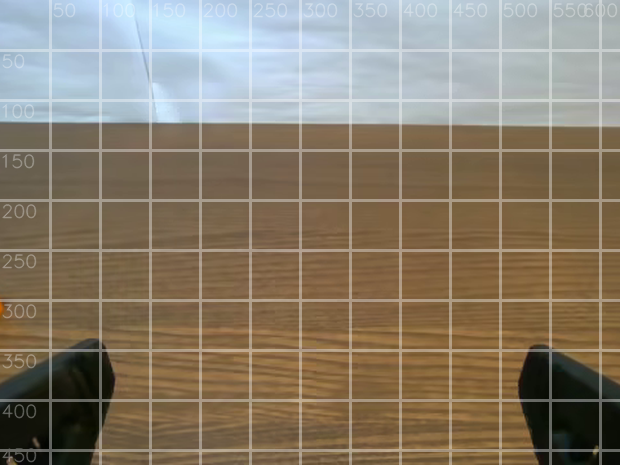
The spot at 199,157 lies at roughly 0.531 meters from the camera.
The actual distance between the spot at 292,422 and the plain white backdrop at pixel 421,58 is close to 0.487 meters.
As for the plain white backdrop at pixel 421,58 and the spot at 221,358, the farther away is the plain white backdrop at pixel 421,58.
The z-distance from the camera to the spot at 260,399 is 0.268 meters.
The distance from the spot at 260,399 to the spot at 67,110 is 0.553 meters.
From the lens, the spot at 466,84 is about 0.579 meters away.
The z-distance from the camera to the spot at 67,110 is 0.618 meters.
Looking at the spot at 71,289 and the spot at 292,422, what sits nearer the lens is the spot at 292,422.
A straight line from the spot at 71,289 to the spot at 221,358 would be 0.151 meters long.
